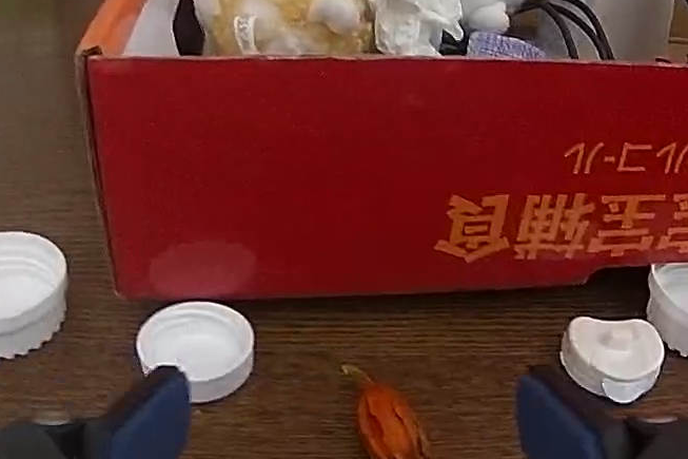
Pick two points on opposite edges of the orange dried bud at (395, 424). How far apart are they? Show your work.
Real size ≈ 1.5 cm
Opposite edges: (361, 441), (419, 413)
Size in the image = √((419 − 361)² + (441 − 413)²) = 64 px
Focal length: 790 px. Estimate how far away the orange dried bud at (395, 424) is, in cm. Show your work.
Depth = focal length × real size ÷ size in the image = 790 × 1.5 ÷ 64 = 18.5 cm
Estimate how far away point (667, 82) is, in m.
0.185
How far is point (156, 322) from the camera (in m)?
0.201
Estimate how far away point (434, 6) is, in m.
0.268
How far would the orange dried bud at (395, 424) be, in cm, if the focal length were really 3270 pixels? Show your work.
Depth = focal length × real size ÷ size in the image = 3270 × 1.5 ÷ 64 = 76.6 cm
